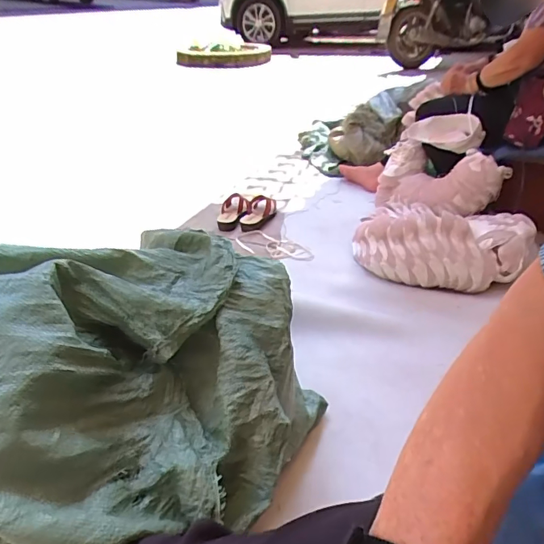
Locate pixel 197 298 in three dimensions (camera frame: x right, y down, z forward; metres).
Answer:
(-0.100, 0.036, 0.603)

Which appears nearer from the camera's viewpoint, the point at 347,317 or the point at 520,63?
the point at 347,317

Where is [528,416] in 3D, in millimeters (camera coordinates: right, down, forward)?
(125, 70, 218)

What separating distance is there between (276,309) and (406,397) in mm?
434

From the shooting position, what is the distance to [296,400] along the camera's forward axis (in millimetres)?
809

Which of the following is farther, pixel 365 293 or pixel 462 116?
pixel 462 116

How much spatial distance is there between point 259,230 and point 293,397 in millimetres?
843

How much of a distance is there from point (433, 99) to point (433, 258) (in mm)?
777

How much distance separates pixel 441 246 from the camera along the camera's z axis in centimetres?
117.1

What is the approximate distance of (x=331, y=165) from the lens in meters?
2.194

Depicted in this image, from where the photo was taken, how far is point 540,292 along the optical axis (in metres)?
0.246

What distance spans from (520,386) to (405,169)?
1527 millimetres

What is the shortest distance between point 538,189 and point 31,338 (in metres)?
1.516

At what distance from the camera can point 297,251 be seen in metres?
1.429

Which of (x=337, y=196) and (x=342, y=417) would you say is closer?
(x=342, y=417)

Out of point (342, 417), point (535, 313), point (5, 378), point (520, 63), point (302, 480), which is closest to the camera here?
point (535, 313)

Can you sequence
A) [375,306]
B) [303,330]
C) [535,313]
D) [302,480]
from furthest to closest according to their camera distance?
[375,306]
[303,330]
[302,480]
[535,313]

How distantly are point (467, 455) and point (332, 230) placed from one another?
4.650 ft

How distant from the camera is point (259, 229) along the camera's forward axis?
61.63 inches

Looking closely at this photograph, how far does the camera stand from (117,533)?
38.8cm

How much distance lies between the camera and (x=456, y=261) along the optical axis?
1172 mm

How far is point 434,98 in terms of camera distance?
64.44 inches

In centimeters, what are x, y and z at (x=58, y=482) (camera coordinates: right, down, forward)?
(-19.0, 18.8, 39.9)
